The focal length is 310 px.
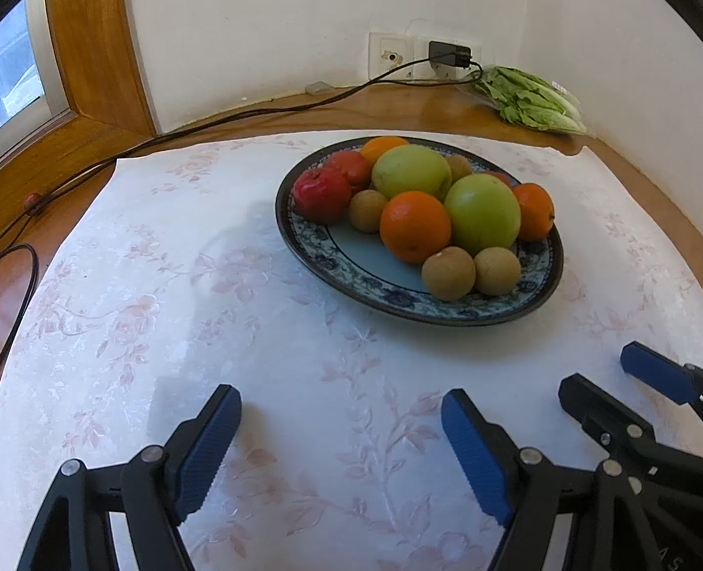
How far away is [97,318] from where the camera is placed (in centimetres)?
13.7

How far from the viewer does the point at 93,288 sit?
0.492 ft

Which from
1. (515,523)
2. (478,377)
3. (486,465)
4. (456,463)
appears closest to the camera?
(515,523)

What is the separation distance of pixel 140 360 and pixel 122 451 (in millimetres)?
46

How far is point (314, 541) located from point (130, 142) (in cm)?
44.4

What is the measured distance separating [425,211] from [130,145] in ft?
1.264

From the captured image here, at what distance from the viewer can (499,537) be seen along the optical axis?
8.1cm

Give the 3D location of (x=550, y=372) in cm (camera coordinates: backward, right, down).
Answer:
(-12.8, 9.9, 4.1)

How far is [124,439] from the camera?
98 millimetres

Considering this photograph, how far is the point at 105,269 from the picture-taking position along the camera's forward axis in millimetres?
161

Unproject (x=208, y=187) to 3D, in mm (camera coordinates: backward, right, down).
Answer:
(-218, -110, -78)

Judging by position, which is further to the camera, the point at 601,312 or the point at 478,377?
the point at 601,312

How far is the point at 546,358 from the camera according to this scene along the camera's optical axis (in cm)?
13.3

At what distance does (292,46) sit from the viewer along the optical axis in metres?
0.342

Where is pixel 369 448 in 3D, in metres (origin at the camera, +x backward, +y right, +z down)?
(-0.106, 0.007, 0.061)

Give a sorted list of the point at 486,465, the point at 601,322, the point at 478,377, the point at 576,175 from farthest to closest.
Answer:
1. the point at 576,175
2. the point at 601,322
3. the point at 478,377
4. the point at 486,465

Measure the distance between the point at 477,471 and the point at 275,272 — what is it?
131 mm

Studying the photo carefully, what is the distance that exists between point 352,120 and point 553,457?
35.5 centimetres

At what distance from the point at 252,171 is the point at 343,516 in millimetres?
242

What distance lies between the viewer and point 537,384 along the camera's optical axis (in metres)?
0.124

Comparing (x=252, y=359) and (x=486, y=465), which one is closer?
(x=486, y=465)

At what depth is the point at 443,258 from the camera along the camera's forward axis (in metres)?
0.135

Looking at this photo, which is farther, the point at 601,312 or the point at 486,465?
the point at 601,312
